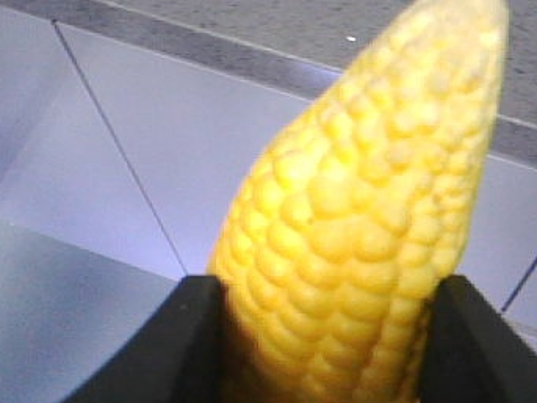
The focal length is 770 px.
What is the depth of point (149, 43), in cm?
54.3
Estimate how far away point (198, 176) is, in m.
0.764
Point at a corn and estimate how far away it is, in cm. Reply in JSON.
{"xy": [346, 226], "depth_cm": 10.2}
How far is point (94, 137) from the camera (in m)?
0.770
